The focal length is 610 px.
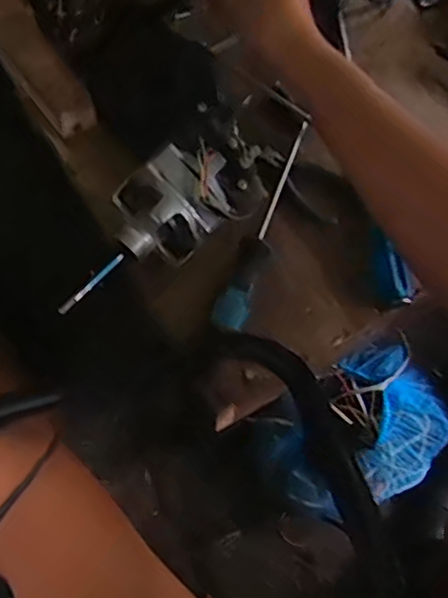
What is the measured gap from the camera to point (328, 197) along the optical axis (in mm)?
580

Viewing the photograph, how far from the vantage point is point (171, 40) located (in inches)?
24.12

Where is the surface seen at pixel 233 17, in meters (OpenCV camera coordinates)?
(0.007, -0.215, 0.494)

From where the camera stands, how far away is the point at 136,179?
48.5 centimetres

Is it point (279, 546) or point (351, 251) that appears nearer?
point (351, 251)

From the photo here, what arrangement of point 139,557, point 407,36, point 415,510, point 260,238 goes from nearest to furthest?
point 139,557, point 260,238, point 407,36, point 415,510

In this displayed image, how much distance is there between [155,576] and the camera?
18.31 inches

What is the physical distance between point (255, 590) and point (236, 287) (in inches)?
17.19

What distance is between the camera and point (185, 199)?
0.482 m

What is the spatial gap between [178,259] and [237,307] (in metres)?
0.063

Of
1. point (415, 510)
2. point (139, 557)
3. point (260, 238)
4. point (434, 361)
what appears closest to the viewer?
point (139, 557)

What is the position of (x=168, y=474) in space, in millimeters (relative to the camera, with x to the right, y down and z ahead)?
(-72, 227, 766)

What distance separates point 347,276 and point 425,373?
1.061ft

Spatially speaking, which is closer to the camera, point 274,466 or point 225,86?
point 225,86

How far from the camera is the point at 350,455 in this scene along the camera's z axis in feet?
2.465

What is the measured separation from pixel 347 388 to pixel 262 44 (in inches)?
17.83

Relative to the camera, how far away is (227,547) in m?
0.756

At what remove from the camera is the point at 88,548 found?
0.439 metres

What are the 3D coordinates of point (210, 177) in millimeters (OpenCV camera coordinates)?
(-11, -94, 491)

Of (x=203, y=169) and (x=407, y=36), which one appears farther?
(x=407, y=36)

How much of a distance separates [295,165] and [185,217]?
147 mm

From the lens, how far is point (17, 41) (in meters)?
0.597

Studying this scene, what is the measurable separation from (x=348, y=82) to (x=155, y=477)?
525 mm
